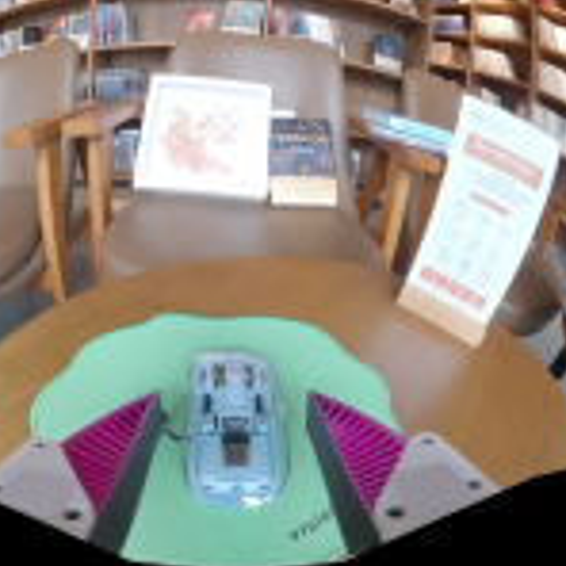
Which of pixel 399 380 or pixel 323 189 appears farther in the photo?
pixel 323 189

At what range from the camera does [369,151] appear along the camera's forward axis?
1860 millimetres

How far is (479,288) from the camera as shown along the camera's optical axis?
0.294 metres

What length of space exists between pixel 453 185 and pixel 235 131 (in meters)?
0.572

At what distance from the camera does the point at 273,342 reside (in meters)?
0.269

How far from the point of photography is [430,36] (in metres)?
1.297

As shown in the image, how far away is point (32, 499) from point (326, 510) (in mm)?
162

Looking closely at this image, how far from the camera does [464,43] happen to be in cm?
218.0

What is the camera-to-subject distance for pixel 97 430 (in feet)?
0.350

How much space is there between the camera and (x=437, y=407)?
0.783 feet

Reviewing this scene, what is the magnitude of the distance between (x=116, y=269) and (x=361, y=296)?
1.197 ft

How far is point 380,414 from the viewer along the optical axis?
227 mm

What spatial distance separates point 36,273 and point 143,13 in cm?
168.7

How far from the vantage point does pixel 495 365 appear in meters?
0.286

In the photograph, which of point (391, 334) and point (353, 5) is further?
point (353, 5)

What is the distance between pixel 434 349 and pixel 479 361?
5.8 centimetres

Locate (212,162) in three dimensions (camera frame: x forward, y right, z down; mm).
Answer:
(704, -153, -270)

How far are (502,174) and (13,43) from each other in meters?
2.219

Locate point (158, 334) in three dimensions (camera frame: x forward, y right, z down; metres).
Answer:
(0.251, -0.098, 0.042)

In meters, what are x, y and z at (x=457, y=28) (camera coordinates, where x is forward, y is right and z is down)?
(2.080, 1.776, -2.325)

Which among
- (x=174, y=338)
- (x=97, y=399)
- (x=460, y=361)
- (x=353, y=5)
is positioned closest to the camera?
(x=97, y=399)

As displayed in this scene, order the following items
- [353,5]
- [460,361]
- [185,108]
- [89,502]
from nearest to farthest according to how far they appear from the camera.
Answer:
[89,502]
[460,361]
[185,108]
[353,5]

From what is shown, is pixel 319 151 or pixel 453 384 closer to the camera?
pixel 453 384
